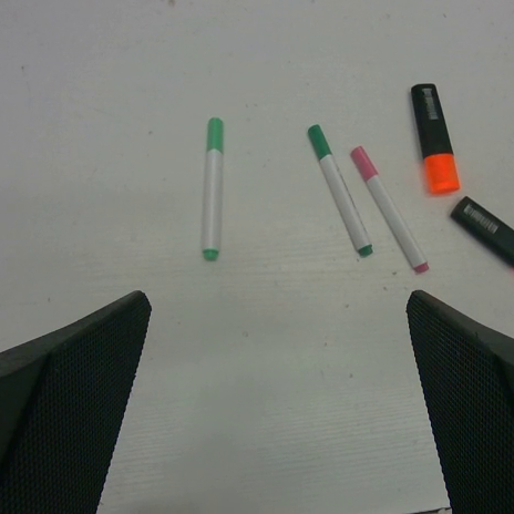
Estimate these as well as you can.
Counting everything to the gripper's right as seen by the camera, is the black-and-orange marker @ (x=439, y=160) one of the things counted?
Yes.

After turning this image 90 degrees to the right, is the black-and-pink marker @ (x=505, y=243) in the bottom or top half?
Bottom.

Tapping the black-and-pink marker @ (x=505, y=243) on its left edge sends it which way, toward the centre or away from the centre of the image?
Away from the centre.

If the gripper needs to reach the black-and-orange marker @ (x=439, y=160), does it go left or right from the camera's viewpoint?
Right.

